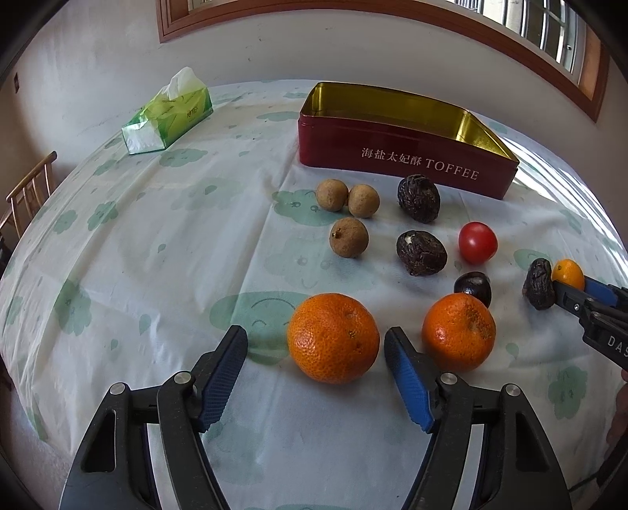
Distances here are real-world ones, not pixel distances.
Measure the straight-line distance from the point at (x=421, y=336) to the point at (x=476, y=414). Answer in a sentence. The distance of the point at (x=421, y=336) from the point at (x=476, y=414) is about 5.9 centimeters.
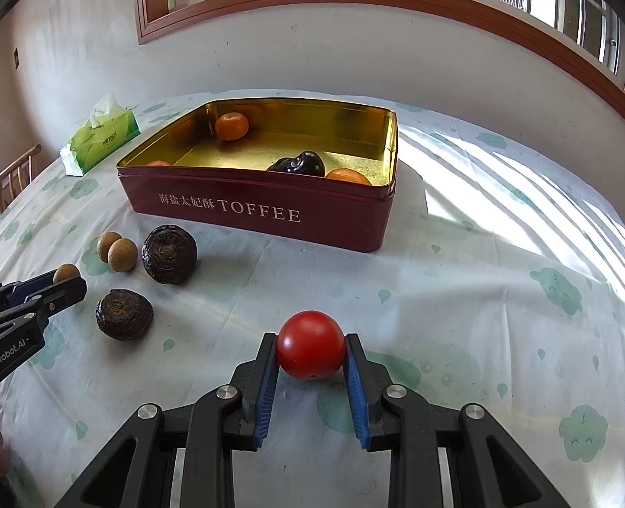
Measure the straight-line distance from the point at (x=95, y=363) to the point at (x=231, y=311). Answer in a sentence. The distance of the point at (x=95, y=363) from the point at (x=231, y=311) is about 10.1 centimeters.
